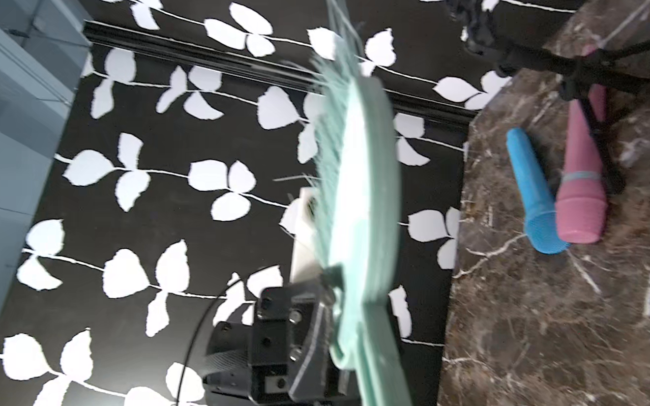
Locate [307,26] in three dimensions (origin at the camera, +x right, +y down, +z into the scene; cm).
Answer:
(-3.5, -31.9, 67.7)

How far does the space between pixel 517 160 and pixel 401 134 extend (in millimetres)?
340

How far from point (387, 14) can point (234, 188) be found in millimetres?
450

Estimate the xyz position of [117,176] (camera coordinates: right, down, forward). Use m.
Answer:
(-0.467, -0.052, 0.750)

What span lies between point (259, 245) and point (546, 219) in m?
0.54

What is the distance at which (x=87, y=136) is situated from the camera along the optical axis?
2.516 feet

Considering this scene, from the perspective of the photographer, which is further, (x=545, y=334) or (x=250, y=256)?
(x=250, y=256)

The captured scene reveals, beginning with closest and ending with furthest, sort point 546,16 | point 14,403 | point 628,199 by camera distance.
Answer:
point 628,199 → point 546,16 → point 14,403

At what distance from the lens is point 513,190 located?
1.825 feet

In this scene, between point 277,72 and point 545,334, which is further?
point 277,72

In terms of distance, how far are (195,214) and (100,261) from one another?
217 millimetres

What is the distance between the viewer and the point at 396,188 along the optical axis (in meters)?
0.10

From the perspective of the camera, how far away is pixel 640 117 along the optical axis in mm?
351

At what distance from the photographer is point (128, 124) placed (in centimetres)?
78.0

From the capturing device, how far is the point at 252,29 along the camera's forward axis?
715 mm

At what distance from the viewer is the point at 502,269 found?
0.53m

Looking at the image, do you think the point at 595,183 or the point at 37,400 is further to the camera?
the point at 37,400

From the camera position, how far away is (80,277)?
69.5 centimetres

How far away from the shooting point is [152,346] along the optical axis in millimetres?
672

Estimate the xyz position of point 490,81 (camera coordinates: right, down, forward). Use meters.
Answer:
(0.349, -0.235, 0.713)

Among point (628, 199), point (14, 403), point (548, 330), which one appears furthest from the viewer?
point (14, 403)

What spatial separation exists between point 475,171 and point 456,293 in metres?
0.25

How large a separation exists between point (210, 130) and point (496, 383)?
2.421ft
